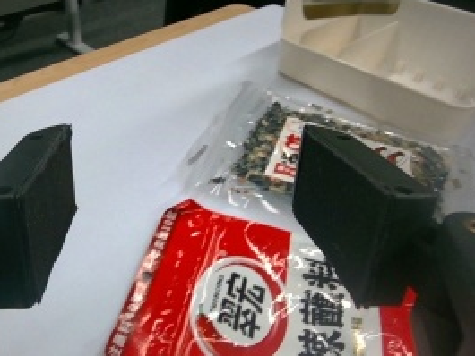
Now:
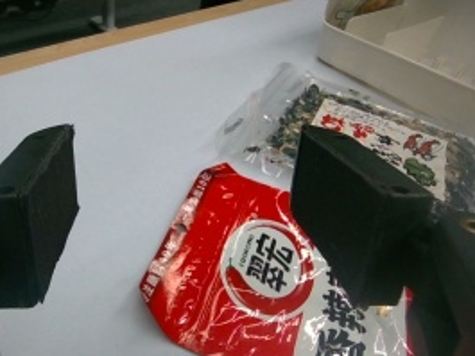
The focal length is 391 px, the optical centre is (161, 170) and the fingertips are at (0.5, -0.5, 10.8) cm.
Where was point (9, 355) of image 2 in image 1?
out of view
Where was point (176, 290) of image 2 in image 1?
[144, 348]
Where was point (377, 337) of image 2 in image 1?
out of view
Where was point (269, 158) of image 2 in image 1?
[235, 188]
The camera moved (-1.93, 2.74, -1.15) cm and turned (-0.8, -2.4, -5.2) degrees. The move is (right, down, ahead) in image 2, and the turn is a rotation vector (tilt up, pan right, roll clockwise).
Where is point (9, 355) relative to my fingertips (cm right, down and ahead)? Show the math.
In image 1: out of view, so can't triangulate
Estimated depth: about 21.7 cm
Right of the camera = (x - centre x) * depth / focal length = (9 - 161) * 21.7 / 391 = -8.4 cm
Down from the camera = (y - centre y) * depth / focal length = (355 - 170) * 21.7 / 391 = 10.3 cm
From the fingertips = (right, down, depth) - fingertips = (-8.4, 10.3, 21.7) - (0.5, -0.5, 10.8) = (-8.9, 10.8, 10.9) cm
If I closed now, would that point be between the fingertips? no
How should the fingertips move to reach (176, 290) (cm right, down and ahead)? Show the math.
In image 1: (144, 348)
Lens distortion: small
Corrected for the turn = (144, 348) rotated by (0.8, 2.4, 5.2) degrees = (145, 340)
Shift in y = 340 - 290 = 50 px
Pixels from centre = 340 - 170 = 170 px
Depth = (focal length * move down - pixels from centre * move ahead) / shift = (391 * 2.74 - 170 * (-1.15)) / 50 = (1071.34 - (-195.5)) / 50 = 1266.84 / 50 = 25.3 cm
Right of the camera = (x - centre x) * depth / focal length = (176 - 161) * 25.3 / 391 = 1.0 cm
Down from the camera = (y - centre y) * depth / focal length = (290 - 170) * 25.3 / 391 = 7.8 cm
From the fingertips = (right, down, depth) - fingertips = (1.0, 7.8, 25.3) - (0.5, -0.5, 10.8) = (0.5, 8.3, 14.5) cm
If I closed now, would that point be between the fingertips? no
